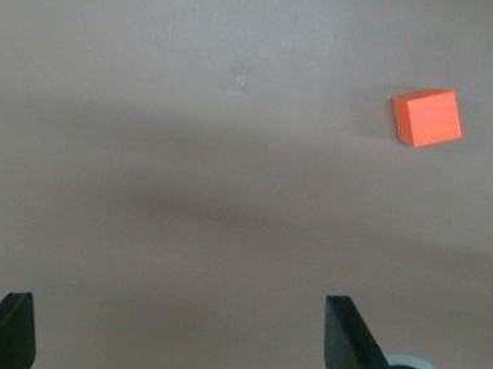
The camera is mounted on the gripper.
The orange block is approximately 0.061 metres in width.
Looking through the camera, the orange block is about 0.492 metres away.
